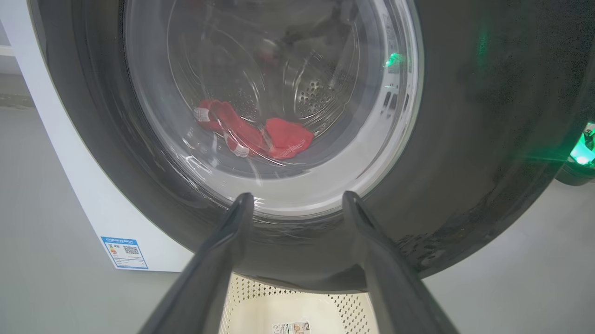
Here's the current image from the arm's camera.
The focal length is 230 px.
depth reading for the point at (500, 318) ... 55 cm.
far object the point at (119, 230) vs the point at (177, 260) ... The point at (177, 260).
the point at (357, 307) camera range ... 44 cm.
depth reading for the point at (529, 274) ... 68 cm.
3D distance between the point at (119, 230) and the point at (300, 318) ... 40 cm.
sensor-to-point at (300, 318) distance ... 48 cm.
